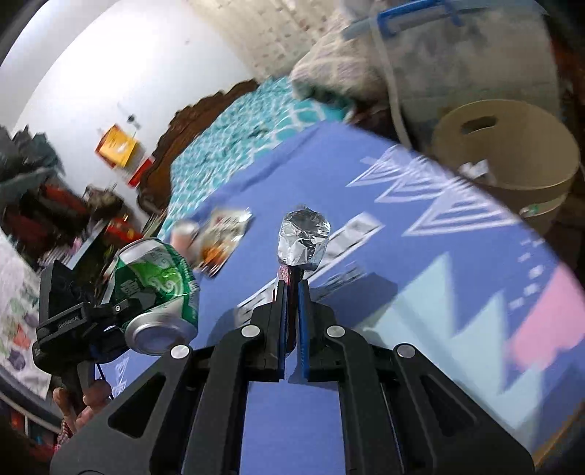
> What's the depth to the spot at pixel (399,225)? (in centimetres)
17.3 centimeters
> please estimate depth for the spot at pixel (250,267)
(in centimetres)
27.2 centimeters
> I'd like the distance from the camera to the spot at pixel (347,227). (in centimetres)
21.3 centimeters
